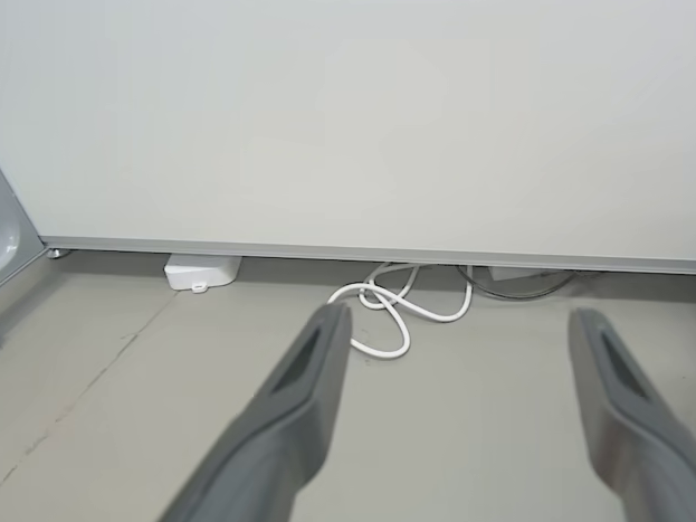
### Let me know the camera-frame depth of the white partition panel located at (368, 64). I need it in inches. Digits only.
22.7

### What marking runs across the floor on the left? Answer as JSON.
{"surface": "floor", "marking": "thin crack-like line"}

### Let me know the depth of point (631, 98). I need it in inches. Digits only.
19.9

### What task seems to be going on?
A gripper seems to be approaching a white cable on the floor.

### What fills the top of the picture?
A plain white panel

